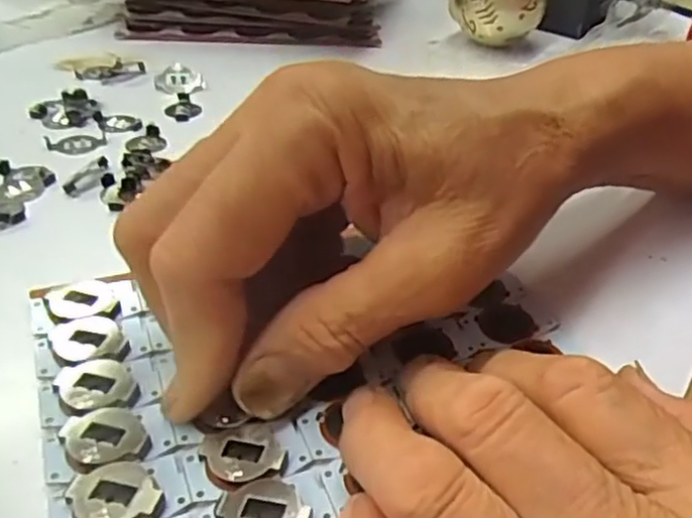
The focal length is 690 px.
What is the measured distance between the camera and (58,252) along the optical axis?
0.251m

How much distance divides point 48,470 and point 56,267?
0.083 meters

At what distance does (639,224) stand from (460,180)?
13.6 centimetres

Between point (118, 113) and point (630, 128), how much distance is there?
0.233 metres

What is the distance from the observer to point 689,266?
251 millimetres

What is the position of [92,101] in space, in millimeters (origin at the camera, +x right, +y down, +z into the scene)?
(-115, -73, 338)

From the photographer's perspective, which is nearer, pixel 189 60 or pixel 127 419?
pixel 127 419

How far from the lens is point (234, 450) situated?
18.1 centimetres

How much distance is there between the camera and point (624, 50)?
0.228 meters

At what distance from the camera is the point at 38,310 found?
22.2cm

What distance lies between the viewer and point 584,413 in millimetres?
145

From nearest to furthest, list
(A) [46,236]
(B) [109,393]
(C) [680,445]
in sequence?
(C) [680,445] < (B) [109,393] < (A) [46,236]

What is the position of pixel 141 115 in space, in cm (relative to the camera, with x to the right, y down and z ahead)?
(-9.2, -6.6, 33.1)

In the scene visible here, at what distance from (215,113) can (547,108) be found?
0.648 feet

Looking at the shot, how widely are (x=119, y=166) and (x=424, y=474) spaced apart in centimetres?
20.3

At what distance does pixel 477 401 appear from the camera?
14.6cm

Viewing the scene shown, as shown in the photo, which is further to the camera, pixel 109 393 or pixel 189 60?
pixel 189 60

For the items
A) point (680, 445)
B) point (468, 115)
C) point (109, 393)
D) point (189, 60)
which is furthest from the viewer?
point (189, 60)

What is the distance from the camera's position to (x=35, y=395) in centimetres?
19.9

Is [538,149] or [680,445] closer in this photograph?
[680,445]

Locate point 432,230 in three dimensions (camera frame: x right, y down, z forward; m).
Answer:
(0.022, -0.007, 0.169)

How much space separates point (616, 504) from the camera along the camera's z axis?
0.127 metres

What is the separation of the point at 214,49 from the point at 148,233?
0.829ft
